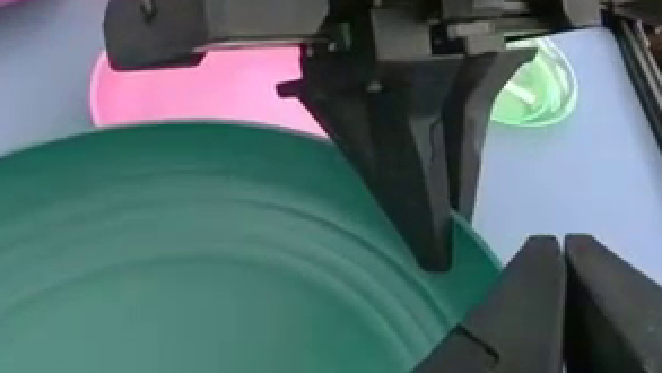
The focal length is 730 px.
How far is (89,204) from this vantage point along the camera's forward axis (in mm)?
235

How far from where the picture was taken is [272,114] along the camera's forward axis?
0.45m

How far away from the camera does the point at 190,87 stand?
439 mm

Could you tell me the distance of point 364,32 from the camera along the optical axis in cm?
20.7

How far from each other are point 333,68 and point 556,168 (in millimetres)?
318

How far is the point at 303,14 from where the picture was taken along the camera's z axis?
18.4cm

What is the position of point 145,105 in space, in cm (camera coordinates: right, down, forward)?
(-9.6, -4.4, 41.8)

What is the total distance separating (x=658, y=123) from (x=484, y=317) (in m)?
0.55

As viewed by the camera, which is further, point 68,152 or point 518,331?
point 68,152

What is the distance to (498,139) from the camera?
1.635 ft

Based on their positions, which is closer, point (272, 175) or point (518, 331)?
point (518, 331)

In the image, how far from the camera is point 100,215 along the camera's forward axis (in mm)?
235

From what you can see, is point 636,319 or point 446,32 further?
point 446,32

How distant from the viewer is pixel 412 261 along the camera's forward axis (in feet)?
0.82

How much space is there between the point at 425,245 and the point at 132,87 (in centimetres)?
23.5

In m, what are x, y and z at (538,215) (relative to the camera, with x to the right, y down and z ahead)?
(0.133, 0.019, 0.458)

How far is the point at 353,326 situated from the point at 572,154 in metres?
0.33

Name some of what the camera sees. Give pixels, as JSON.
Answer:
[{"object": "green plate", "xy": [100, 317]}]
